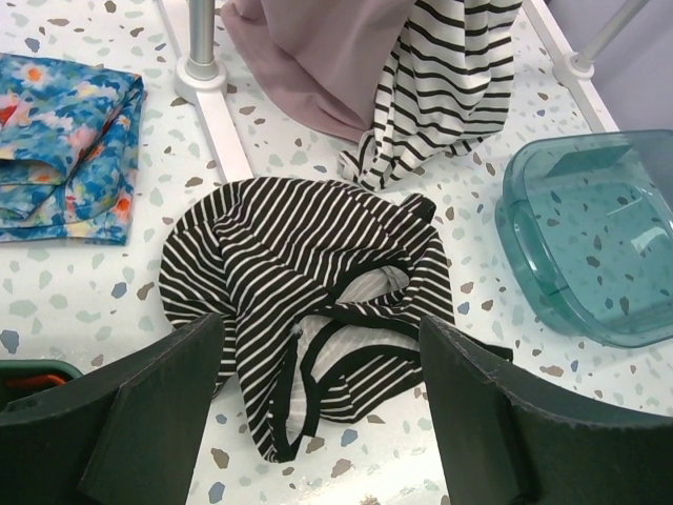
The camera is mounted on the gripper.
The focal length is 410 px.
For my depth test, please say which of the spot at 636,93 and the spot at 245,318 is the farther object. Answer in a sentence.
My answer is the spot at 636,93.

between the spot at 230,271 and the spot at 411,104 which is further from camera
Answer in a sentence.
The spot at 411,104 is more distant.

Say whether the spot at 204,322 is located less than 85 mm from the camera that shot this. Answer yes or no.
no

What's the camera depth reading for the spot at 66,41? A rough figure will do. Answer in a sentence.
It's 460 mm away.

